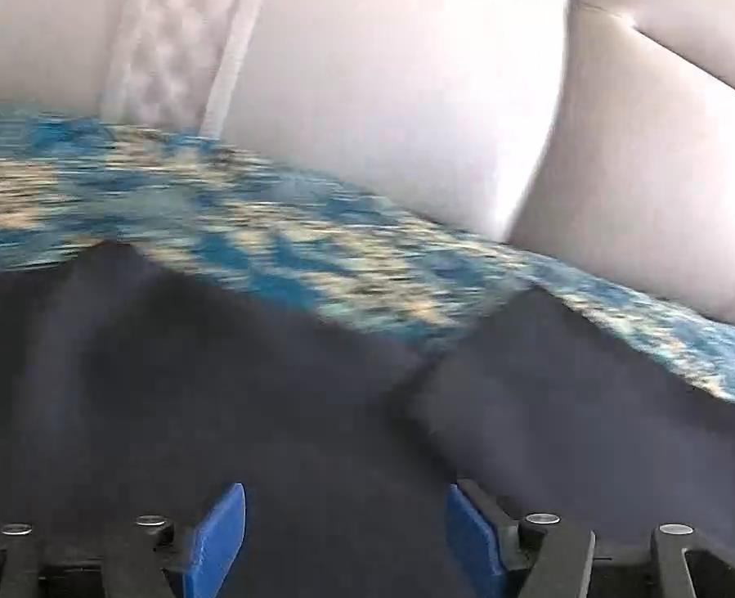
As for the spot at column 317, row 597 and the beige padded backrest at pixel column 353, row 17, the farther away is the beige padded backrest at pixel column 353, row 17.
In this image, the depth of the spot at column 31, row 312 is roughly 21.1 cm.
In the comparison between the spot at column 26, row 406 and the spot at column 56, row 259, the closer to the camera is the spot at column 26, row 406.
